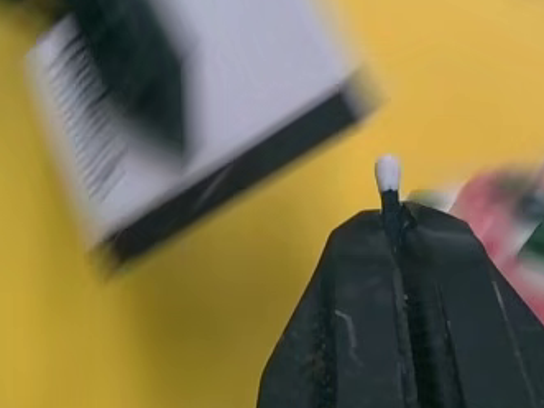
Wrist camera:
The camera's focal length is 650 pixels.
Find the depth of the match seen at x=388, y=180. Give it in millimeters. 111 millimeters.
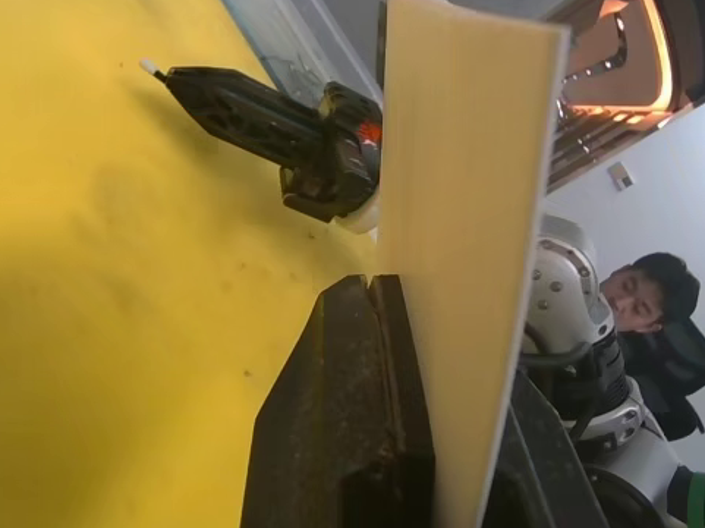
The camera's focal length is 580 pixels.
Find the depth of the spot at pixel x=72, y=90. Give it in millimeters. 220 millimeters.
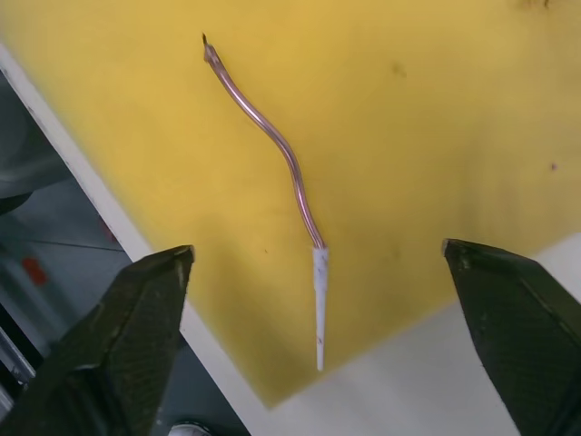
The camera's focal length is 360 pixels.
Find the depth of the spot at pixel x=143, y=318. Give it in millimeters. 69 millimeters.
